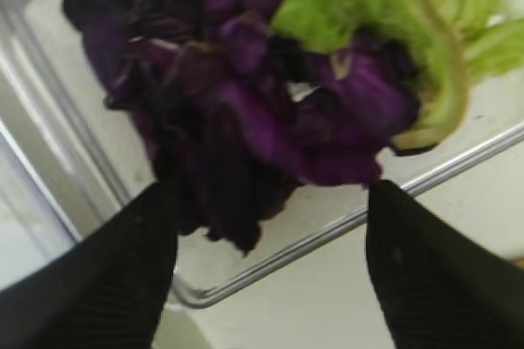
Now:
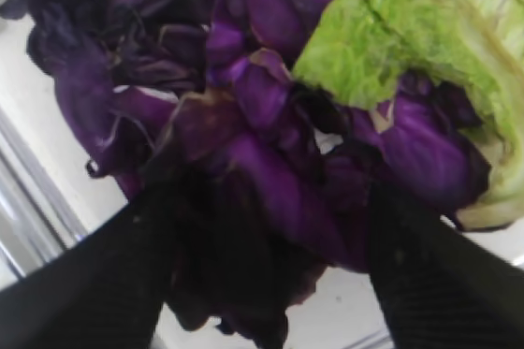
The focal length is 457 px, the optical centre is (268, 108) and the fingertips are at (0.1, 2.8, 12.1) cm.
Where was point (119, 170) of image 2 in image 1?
[130, 105]
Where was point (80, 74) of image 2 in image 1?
[104, 28]
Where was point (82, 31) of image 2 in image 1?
out of view
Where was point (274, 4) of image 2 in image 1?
out of view
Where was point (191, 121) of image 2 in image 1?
[190, 64]
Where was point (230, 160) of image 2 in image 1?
[219, 98]
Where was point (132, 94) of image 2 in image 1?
[144, 43]
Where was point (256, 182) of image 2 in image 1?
[238, 118]
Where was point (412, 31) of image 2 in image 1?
out of view
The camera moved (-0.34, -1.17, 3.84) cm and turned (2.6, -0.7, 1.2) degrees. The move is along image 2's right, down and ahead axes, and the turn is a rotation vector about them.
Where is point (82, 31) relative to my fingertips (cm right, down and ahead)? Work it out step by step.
Match in image 1: out of view, so can't triangulate
Estimated depth ≈ 12.6 cm
Right of the camera = (x - centre x) * depth / focal length = (82 - 268) * 12.6 / 457 = -5.1 cm
Down from the camera = (y - centre y) * depth / focal length = (31 - 108) * 12.6 / 457 = -2.1 cm
Offset = (right, down, depth) - fingertips = (-5.1, -2.1, 12.6) - (0.1, 2.8, 12.1) = (-5.2, -4.9, 0.5) cm
Between the fingers? no
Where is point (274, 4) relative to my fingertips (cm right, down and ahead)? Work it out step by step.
Match in image 1: out of view, so can't triangulate
Estimated depth ≈ 12.5 cm
Right of the camera = (x - centre x) * depth / focal length = (274 - 268) * 12.5 / 457 = 0.2 cm
Down from the camera = (y - centre y) * depth / focal length = (4 - 108) * 12.5 / 457 = -2.8 cm
Offset = (right, down, depth) - fingertips = (0.2, -2.8, 12.5) - (0.1, 2.8, 12.1) = (0.1, -5.6, 0.4) cm
Between the fingers? no
